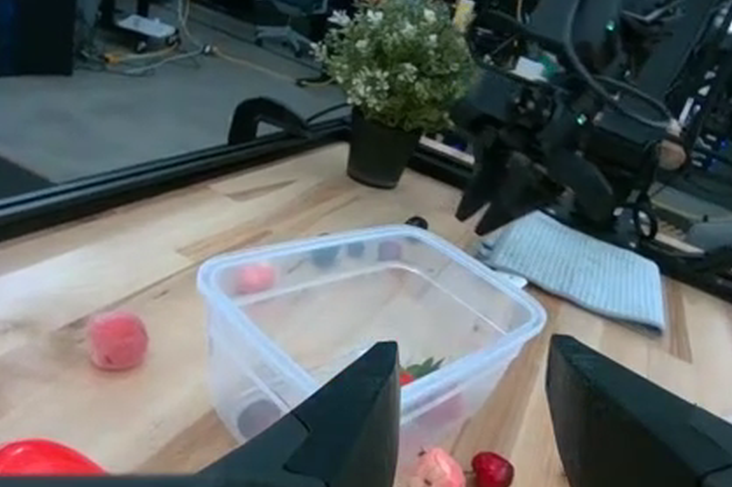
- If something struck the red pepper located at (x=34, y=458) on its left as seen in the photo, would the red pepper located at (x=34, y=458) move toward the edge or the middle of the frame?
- the middle
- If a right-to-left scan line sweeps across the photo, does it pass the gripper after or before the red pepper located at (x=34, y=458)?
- before
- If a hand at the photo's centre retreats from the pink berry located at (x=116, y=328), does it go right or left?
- right
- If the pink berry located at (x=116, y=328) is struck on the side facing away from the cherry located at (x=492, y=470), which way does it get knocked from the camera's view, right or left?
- right
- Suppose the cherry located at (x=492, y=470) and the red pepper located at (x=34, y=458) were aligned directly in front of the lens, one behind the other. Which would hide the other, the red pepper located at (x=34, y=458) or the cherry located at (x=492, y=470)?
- the red pepper
